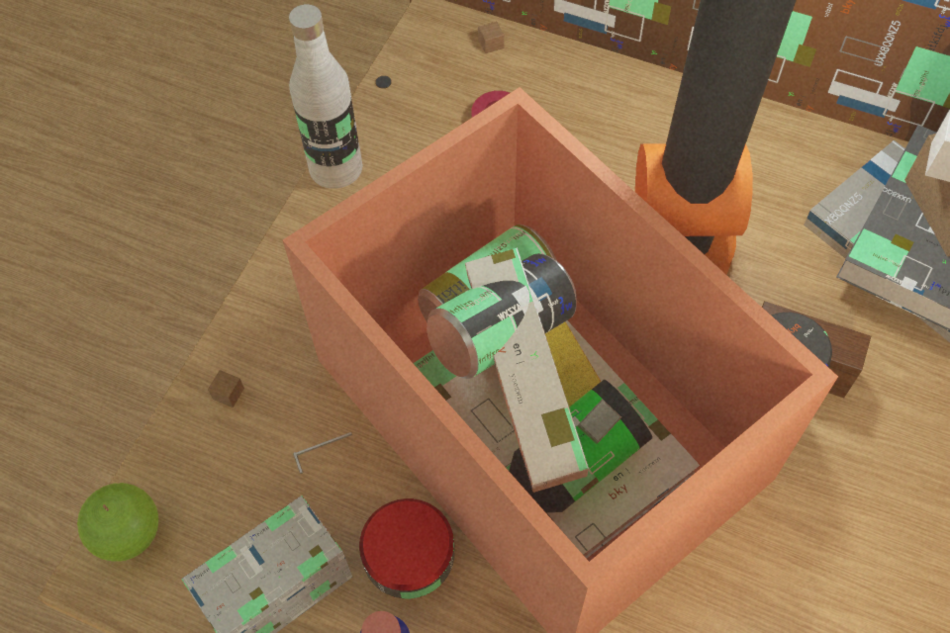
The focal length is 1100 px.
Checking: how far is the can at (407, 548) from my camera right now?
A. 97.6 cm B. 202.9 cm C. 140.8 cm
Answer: A.
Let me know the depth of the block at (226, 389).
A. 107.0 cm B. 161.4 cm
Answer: A.
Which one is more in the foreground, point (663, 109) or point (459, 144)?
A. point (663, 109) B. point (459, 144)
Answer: B.
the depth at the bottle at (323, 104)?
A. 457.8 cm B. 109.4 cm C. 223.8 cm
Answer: B.
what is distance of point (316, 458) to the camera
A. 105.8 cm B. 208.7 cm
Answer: A.
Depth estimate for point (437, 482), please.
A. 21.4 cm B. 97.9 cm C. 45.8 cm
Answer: B.
